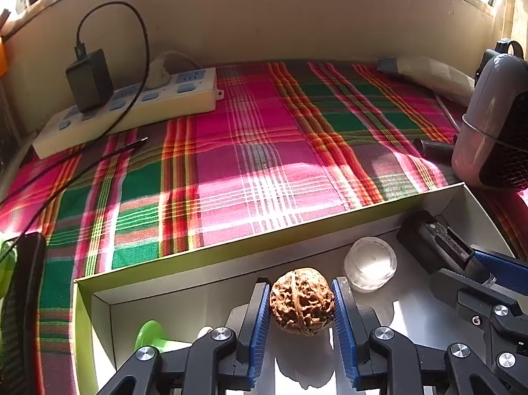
Input: How much jaw opening does the brown wrinkled walnut require? Report lengths in centimetres.
Output: Something like 3 centimetres.
Input: Is it the white power strip or the brown wrinkled walnut that's closer to the camera?
Output: Going with the brown wrinkled walnut.
Input: What's the distance to the plaid pink-and-green cloth from the camera position? Report lengths in centimetres.
Output: Its depth is about 21 centimetres.
Input: how far away is the brown wrinkled walnut at (300,298) from the plaid pink-and-green cloth at (300,141)
Report lengths in centimetres.
Output: Straight line: 15 centimetres.
